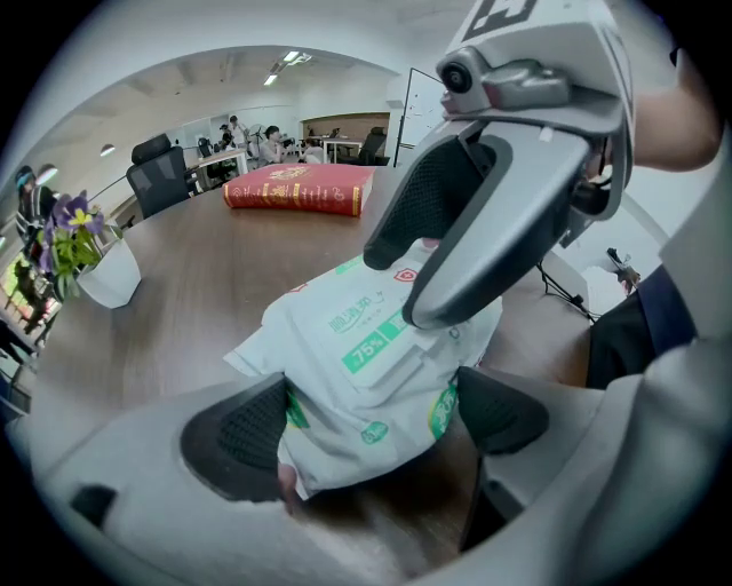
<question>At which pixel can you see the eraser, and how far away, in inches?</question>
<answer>I can't see the eraser here.</answer>
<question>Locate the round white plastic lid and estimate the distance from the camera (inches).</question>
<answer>I don't see a round white plastic lid.</answer>
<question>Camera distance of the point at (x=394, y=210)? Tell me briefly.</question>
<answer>The camera sees the point at (x=394, y=210) at a depth of 4.8in.</answer>
